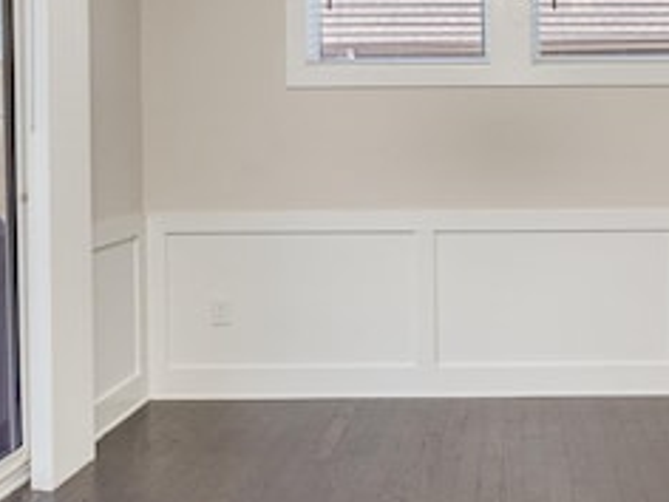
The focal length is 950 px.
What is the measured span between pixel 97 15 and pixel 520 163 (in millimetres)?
1933

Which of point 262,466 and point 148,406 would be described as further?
point 148,406

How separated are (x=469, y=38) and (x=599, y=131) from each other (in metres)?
0.75

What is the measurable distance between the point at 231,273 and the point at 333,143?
0.77 meters

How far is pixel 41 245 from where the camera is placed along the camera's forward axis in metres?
3.71

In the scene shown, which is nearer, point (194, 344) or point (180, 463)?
point (180, 463)

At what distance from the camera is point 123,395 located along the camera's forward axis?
14.7 feet

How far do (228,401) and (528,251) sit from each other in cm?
154

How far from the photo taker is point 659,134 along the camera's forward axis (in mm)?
4203

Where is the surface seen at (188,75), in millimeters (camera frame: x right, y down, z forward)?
(-660, -829, 4573)

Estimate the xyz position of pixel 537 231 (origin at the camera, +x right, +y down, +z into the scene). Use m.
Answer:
(0.94, -0.09, 4.36)

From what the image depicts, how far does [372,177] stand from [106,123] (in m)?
1.17

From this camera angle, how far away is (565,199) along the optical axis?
4.33 metres

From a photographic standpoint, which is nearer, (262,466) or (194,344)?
(262,466)

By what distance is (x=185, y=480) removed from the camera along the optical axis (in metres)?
3.72

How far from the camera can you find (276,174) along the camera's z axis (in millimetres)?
4561

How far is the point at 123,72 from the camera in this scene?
14.5 feet

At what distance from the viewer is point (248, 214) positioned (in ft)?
15.1

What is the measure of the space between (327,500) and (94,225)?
1539 mm

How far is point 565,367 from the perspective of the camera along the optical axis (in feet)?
14.4

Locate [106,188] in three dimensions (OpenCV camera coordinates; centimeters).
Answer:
(-94, -28, 429)
